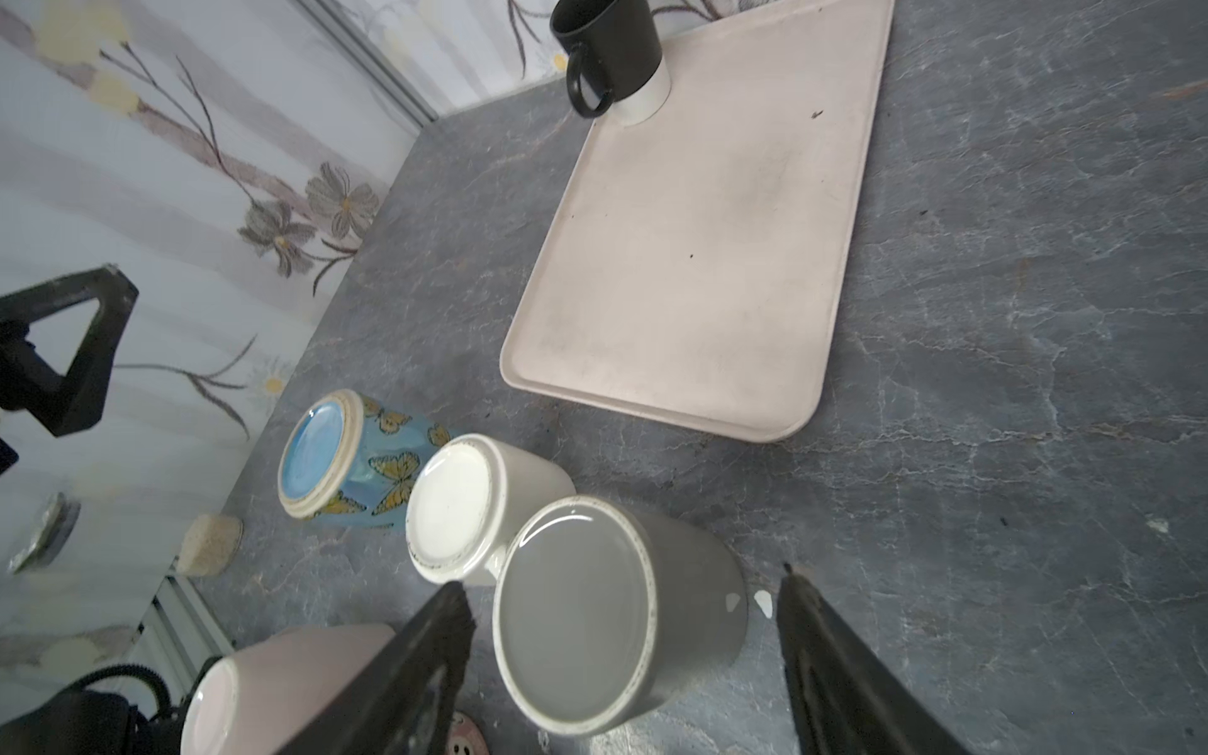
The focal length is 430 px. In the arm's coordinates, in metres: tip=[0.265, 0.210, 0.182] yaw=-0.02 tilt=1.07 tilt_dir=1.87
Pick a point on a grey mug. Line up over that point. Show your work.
Grey mug: at (589, 621)
Going straight down, the gripper lands at: (779, 612)
Error right in the picture ≈ -0.046 m
Error up in the picture ≈ -0.003 m
Picture right, in the arm's axes = (cos(yaw), sin(yaw)) = (cos(-0.02), sin(-0.02)) = (1.000, -0.020)
Picture up, in the arm's axes = (-sin(yaw), cos(yaw)) = (0.020, 1.000)
Move = error right × picture right + error up × picture up = -0.046 × (1.000, -0.020) + (-0.003) × (0.020, 1.000) = (-0.046, -0.002) m
Goal = tip + move = (0.265, 0.210) + (-0.046, -0.002) = (0.219, 0.208) m
Distance to move = √((-0.046)² + (-0.002)²) = 0.046 m
Already lined up (within 0.02 m)? 0.046 ≥ 0.02, so no
